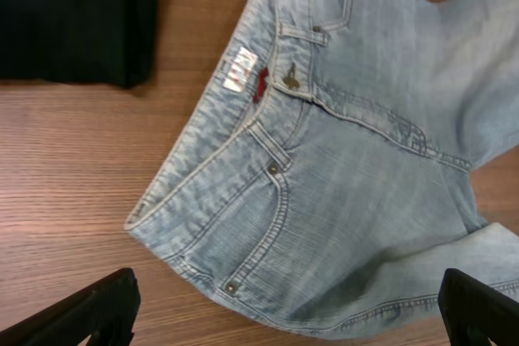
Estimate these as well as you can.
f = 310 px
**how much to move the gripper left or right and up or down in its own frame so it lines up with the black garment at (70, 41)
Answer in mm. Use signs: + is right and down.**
[-155, -60]

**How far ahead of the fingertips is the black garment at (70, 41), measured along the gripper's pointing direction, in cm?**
16.5

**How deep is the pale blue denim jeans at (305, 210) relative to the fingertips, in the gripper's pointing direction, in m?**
0.176

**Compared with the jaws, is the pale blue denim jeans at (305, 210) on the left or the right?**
right

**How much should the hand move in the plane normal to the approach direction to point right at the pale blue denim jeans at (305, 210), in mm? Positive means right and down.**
[13, 87]

